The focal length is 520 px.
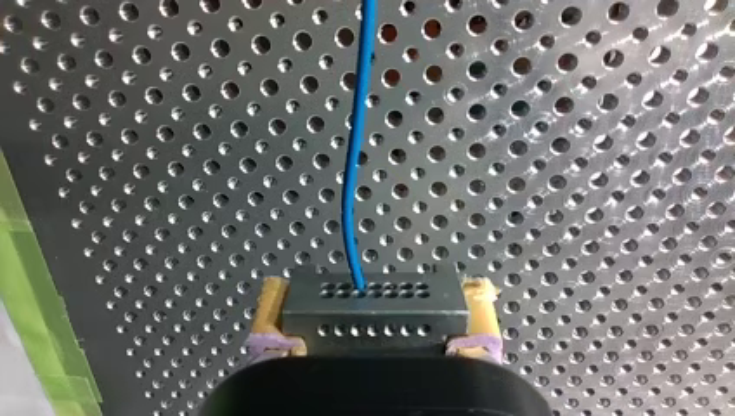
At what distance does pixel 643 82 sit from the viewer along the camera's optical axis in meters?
0.24

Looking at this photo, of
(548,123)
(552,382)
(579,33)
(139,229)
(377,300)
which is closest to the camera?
(377,300)

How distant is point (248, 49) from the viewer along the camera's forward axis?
0.814ft

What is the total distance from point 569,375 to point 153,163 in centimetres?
27.8

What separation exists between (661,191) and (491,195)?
85 millimetres

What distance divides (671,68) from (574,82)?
4.2 centimetres

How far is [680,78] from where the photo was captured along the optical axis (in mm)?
239

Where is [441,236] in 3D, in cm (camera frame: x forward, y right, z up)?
(28.9, 4.0, -0.8)

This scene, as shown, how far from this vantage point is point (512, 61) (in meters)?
0.24

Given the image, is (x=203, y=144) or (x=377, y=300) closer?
(x=377, y=300)

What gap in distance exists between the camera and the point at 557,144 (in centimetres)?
26.1

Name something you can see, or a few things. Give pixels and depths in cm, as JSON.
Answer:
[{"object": "connector", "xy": [373, 312], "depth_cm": 10.8}]

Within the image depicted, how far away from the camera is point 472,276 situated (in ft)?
0.98

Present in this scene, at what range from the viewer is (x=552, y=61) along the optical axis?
239 millimetres

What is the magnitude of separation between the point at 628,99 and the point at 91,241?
0.989 feet

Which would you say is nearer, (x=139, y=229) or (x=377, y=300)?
(x=377, y=300)

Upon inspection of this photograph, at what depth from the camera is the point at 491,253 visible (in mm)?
291

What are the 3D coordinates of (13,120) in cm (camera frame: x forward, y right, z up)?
(27.7, -18.9, 5.4)
